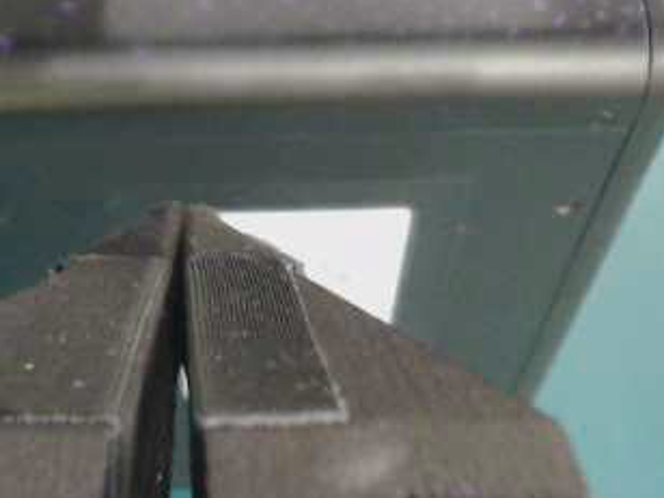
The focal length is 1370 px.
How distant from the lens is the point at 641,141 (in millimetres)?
225

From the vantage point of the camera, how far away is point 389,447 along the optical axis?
3.40 inches

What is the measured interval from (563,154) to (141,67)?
2.79 inches

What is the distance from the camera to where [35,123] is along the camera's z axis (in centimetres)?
21.1

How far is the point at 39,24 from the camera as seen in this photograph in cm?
20.7

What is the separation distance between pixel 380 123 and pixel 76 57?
0.160ft

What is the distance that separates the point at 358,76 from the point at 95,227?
0.06m

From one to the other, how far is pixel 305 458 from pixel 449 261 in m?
0.17

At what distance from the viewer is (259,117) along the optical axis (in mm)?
214

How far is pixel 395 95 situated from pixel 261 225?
0.04 meters

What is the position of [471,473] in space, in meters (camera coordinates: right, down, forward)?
(0.008, 0.014, 0.085)

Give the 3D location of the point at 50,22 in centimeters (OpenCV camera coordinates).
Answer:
(-4.3, -3.5, 20.7)

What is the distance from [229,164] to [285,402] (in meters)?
0.14

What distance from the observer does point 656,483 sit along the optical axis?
15.17 inches

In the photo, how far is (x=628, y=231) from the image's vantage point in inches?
16.69

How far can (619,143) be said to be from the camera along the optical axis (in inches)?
8.88

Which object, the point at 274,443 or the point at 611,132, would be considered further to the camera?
the point at 611,132

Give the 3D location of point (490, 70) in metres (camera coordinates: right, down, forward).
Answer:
(0.024, -0.027, 0.211)

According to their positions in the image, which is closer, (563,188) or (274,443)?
(274,443)

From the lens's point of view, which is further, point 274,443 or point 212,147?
point 212,147

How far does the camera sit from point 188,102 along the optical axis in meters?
0.21
